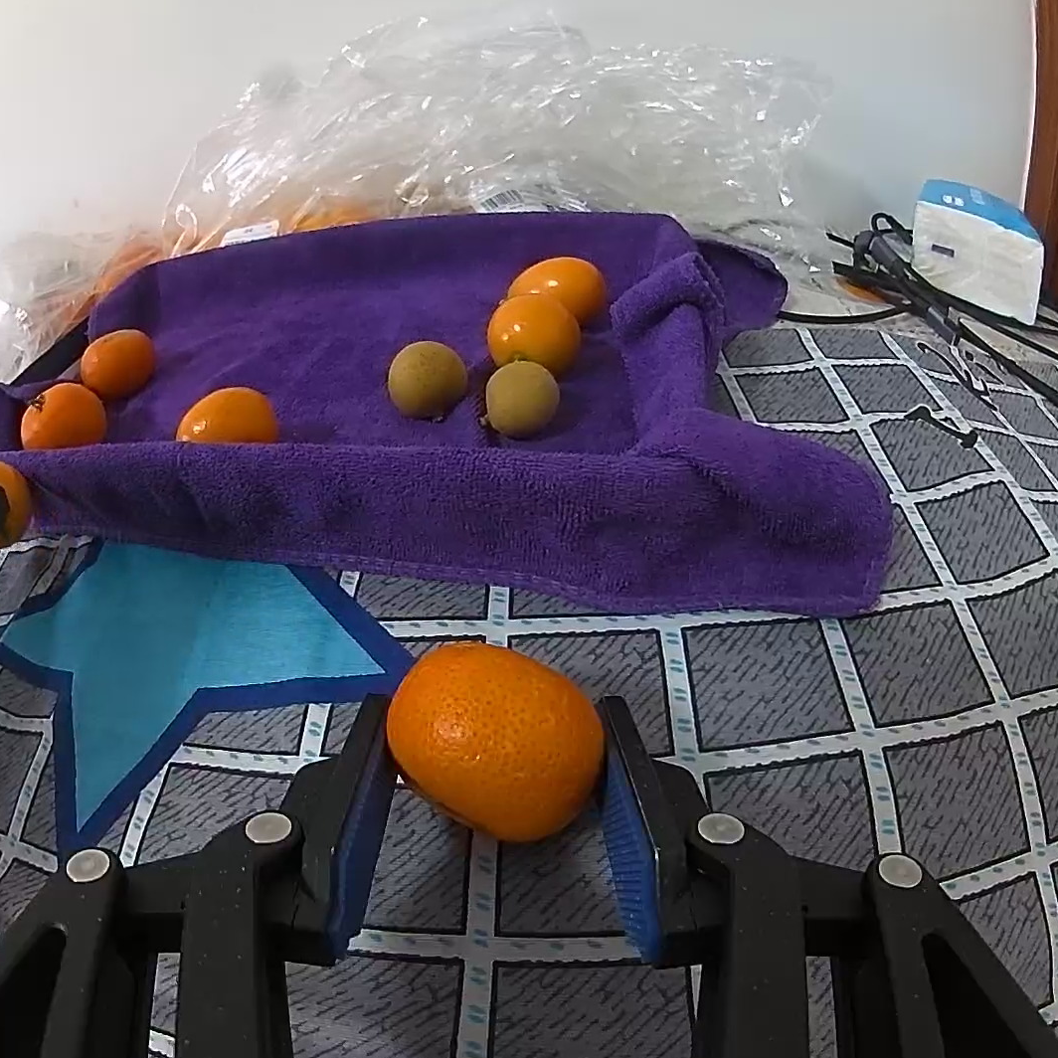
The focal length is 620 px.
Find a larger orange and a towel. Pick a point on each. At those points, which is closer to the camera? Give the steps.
Larger orange: at (490, 730), depth ≈ 9.4 cm
Towel: at (644, 501), depth ≈ 13.3 cm
Depths: 9.4 < 13.3
Answer: larger orange
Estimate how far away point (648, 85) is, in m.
0.275
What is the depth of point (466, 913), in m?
0.104
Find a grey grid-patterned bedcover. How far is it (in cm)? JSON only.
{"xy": [1009, 721], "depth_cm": 10.5}
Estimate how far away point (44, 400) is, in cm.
20.4
